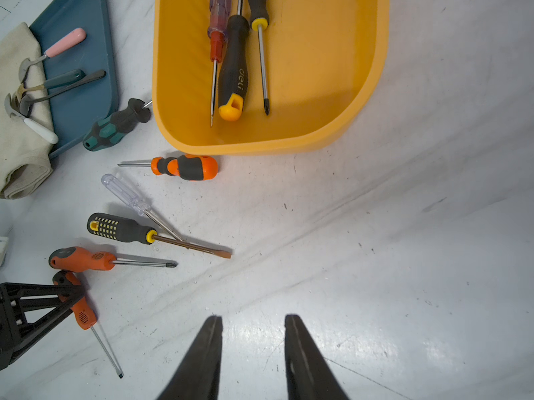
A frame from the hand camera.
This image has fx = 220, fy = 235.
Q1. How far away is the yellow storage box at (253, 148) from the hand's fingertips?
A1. 3.7 in.

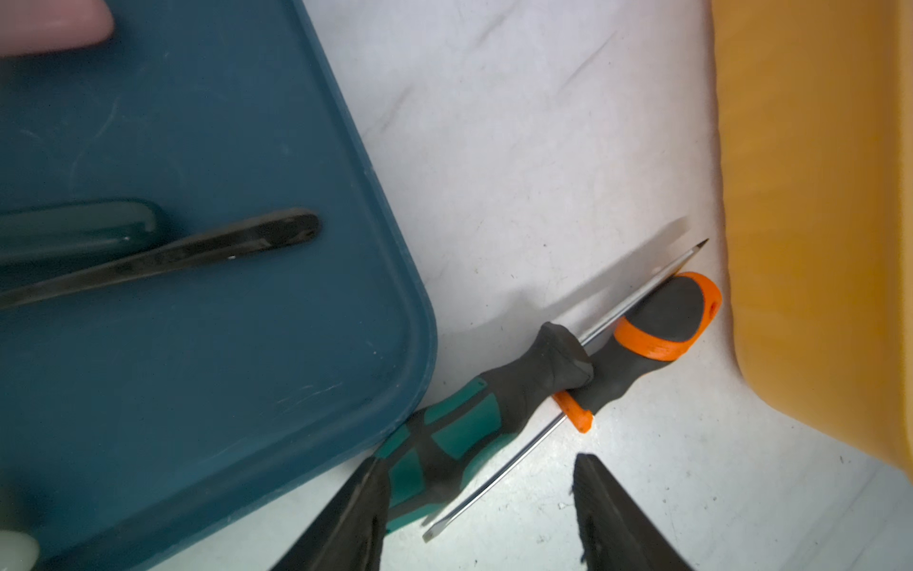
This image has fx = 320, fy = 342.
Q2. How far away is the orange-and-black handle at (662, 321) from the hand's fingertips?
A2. 3.4 in.

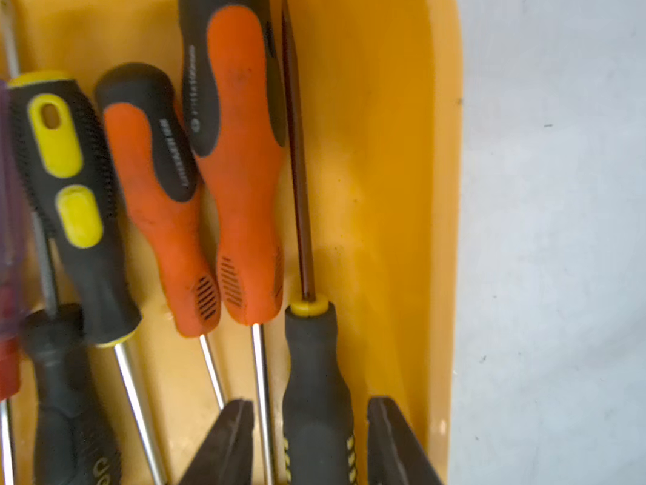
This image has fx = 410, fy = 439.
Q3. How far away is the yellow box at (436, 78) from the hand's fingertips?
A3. 3.0 in.

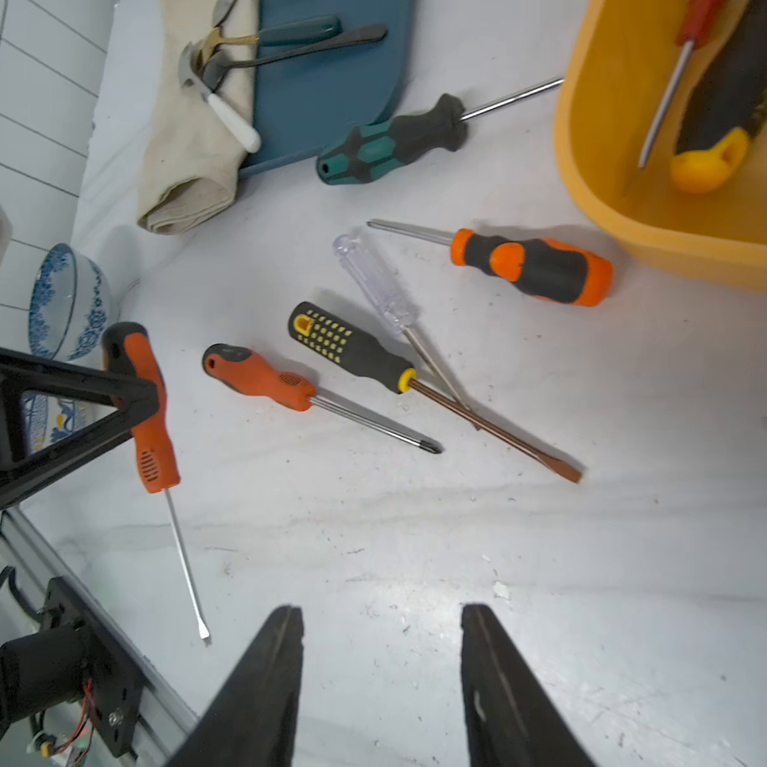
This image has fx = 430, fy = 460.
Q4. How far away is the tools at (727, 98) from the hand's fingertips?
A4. 8.1 in.

